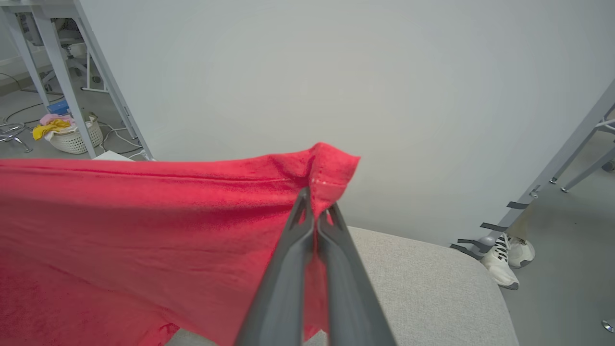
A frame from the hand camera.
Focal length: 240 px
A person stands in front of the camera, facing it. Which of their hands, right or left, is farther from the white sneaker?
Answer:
Right
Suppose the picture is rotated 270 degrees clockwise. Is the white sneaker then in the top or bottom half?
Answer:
Top
